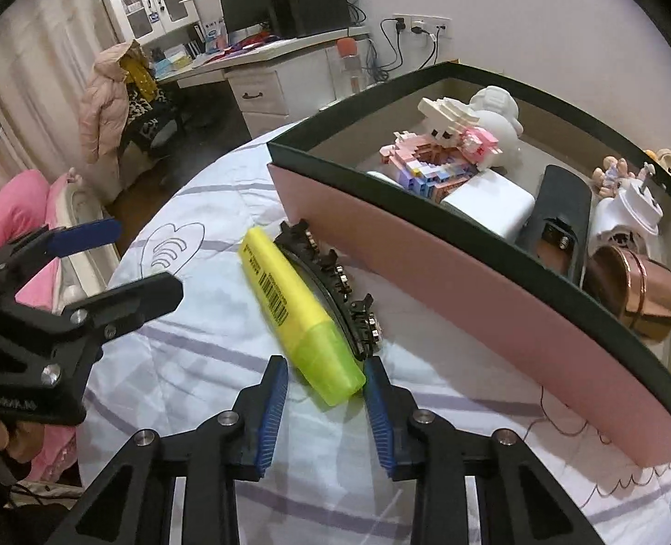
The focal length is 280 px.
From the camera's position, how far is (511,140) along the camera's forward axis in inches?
6.25

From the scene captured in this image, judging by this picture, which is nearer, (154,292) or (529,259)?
(529,259)

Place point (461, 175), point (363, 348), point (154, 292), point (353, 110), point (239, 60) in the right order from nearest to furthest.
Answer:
point (154, 292)
point (363, 348)
point (461, 175)
point (353, 110)
point (239, 60)

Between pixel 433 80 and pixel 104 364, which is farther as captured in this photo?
pixel 433 80

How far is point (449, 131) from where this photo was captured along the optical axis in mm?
140

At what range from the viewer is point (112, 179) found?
1.390 m

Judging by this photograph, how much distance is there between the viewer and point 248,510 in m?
0.085

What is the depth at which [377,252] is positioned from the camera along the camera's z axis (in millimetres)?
134

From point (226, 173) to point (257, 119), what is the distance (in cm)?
95.2

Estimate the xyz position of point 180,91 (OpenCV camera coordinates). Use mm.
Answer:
(-899, -1103, 1257)

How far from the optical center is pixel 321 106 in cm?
97.3

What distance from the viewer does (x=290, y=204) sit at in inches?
6.49

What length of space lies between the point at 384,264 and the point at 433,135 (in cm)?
8.7

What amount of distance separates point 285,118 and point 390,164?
0.911 metres

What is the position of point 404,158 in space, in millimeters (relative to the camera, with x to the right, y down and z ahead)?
(41, -68, 158)

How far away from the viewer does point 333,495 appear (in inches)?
3.48

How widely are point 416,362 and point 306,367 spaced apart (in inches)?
1.92

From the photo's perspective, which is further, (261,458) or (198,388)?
(198,388)

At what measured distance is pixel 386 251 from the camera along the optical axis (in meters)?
0.128

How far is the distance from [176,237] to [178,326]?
8.1cm

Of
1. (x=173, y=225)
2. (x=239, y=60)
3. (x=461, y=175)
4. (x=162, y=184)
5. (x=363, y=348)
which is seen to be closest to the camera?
(x=363, y=348)

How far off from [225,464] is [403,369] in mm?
86

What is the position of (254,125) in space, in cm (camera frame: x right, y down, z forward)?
(-32.4, -61.4, 103.7)
